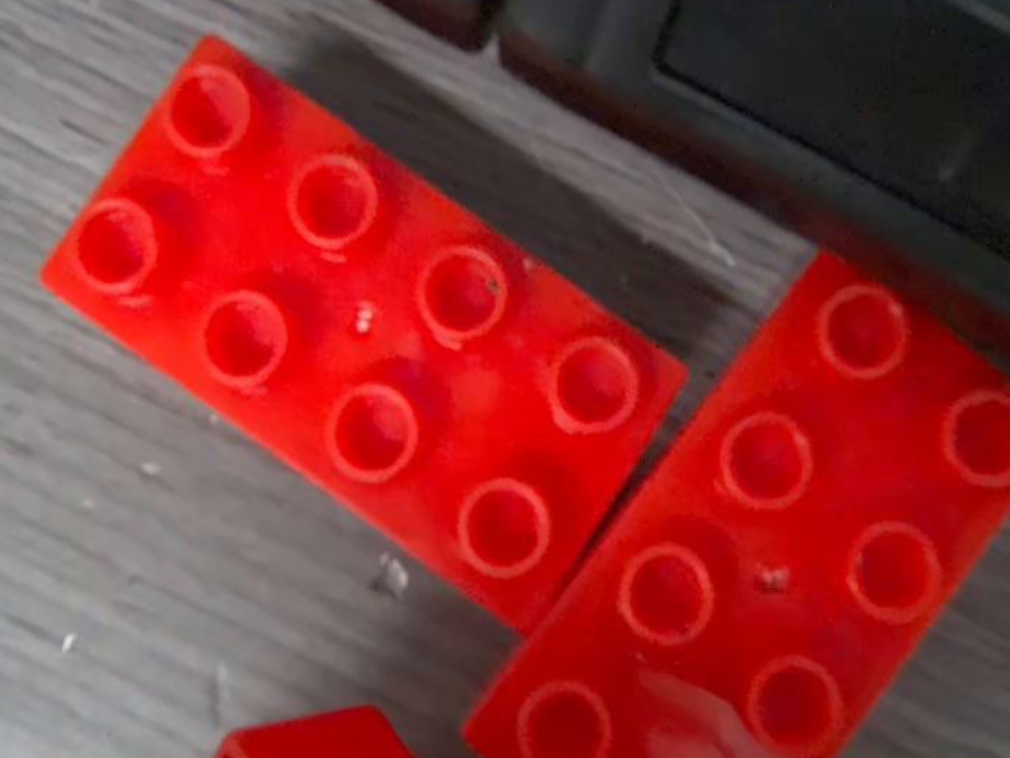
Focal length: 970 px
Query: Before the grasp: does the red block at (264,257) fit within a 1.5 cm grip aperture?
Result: nope
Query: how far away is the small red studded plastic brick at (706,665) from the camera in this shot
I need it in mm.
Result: Its depth is about 99 mm.
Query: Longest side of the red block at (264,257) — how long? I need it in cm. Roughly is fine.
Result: Approximately 6 cm.
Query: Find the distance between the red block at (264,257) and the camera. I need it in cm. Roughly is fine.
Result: Estimated at 10 cm.
